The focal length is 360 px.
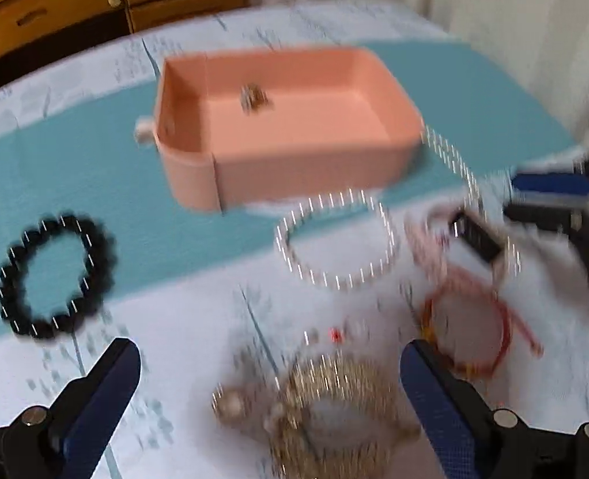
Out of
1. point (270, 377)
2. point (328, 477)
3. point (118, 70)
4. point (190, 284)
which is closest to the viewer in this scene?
point (328, 477)

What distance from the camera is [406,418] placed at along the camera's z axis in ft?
0.54

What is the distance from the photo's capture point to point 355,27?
0.41 meters

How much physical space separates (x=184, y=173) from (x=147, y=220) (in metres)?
0.05

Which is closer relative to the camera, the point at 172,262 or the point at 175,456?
the point at 175,456

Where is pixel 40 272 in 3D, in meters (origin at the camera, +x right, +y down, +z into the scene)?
(-0.168, 0.021, 0.191)

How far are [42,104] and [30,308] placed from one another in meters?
0.25

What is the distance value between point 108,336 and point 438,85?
0.38m

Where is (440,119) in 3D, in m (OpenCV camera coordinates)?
(0.139, -0.113, 0.303)

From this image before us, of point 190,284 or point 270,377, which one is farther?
point 190,284

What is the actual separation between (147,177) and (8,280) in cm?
12.6

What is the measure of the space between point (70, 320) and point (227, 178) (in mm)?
125

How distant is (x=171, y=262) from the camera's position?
204 millimetres

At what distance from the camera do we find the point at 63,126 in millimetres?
272

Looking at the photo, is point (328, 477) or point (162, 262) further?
point (162, 262)

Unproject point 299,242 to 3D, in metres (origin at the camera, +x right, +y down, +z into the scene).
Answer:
(0.003, 0.002, 0.218)

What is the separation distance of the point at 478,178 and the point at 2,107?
51.4 cm

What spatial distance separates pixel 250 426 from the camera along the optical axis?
0.517 ft

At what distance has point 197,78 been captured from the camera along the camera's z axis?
268 millimetres

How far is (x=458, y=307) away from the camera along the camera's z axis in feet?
0.66

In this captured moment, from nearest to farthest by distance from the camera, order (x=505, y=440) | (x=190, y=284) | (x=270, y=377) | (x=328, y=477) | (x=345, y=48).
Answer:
(x=505, y=440)
(x=328, y=477)
(x=270, y=377)
(x=190, y=284)
(x=345, y=48)

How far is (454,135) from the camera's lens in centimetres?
29.2

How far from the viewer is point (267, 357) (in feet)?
0.58
